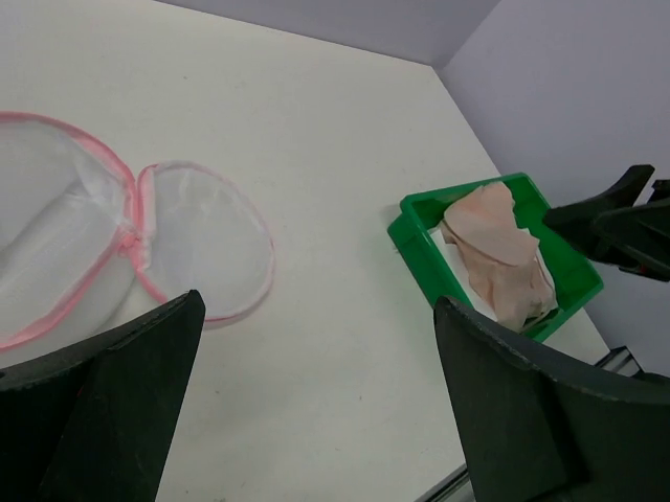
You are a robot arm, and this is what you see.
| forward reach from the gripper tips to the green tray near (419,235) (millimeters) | 267 |
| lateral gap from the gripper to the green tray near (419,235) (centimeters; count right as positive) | +11.1 |
